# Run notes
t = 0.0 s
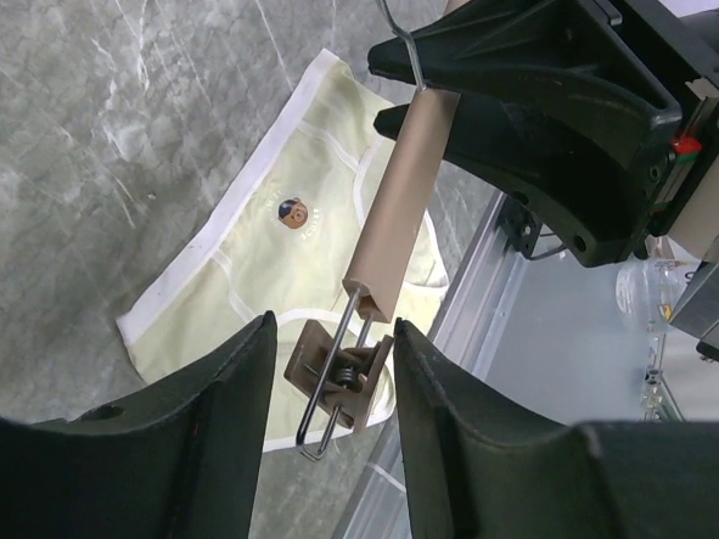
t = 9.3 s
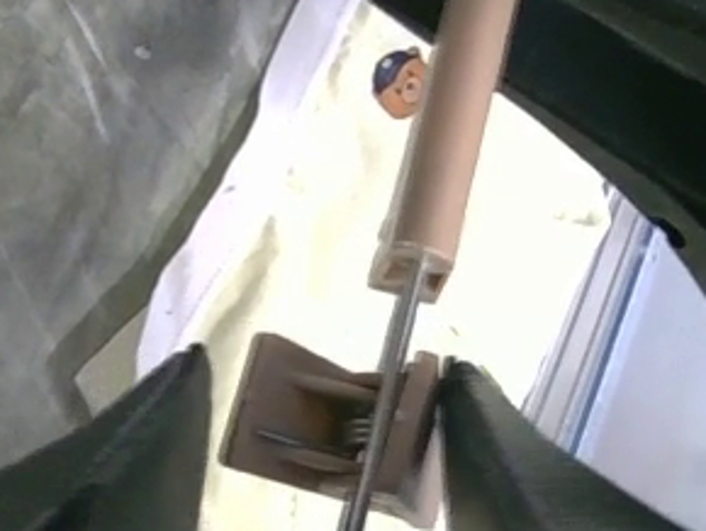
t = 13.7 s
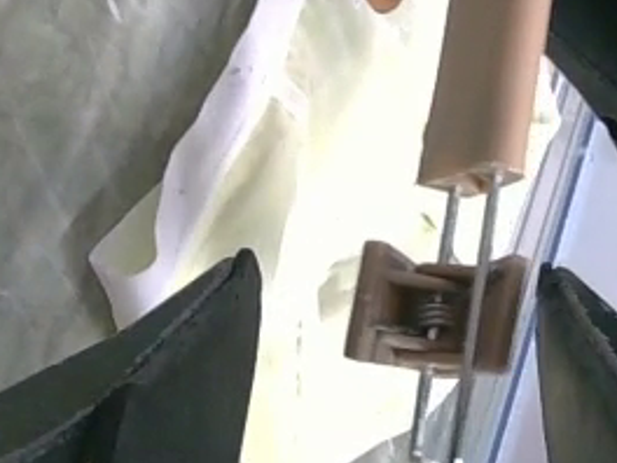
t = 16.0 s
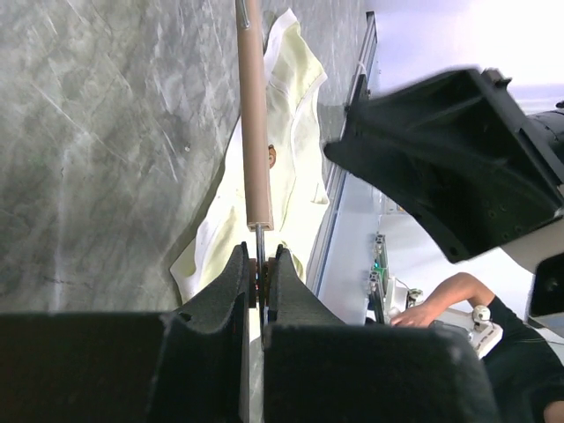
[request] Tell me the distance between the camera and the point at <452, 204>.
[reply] 227 mm
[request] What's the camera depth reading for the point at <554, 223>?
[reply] 181 mm
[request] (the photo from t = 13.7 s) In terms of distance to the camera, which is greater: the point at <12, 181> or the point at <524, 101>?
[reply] the point at <12, 181>
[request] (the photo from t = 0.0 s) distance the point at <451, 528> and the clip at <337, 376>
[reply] 86 mm
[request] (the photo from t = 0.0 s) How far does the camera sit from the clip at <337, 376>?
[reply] 149 mm
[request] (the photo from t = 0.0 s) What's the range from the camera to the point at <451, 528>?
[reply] 65 mm
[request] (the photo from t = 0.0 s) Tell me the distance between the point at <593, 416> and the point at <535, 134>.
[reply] 586 mm
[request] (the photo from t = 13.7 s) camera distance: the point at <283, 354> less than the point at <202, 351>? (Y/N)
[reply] N
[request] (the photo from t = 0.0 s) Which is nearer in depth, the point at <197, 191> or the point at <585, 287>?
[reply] the point at <197, 191>
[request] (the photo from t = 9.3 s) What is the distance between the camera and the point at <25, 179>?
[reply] 198 mm
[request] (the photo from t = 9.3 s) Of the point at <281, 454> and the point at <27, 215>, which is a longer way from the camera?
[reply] the point at <27, 215>
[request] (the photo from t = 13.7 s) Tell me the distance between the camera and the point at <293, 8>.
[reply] 251 mm
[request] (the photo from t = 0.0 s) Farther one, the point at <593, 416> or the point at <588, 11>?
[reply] the point at <593, 416>
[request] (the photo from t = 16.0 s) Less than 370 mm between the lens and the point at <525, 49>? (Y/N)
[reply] N
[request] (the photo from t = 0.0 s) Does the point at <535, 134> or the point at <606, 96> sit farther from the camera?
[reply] the point at <535, 134>
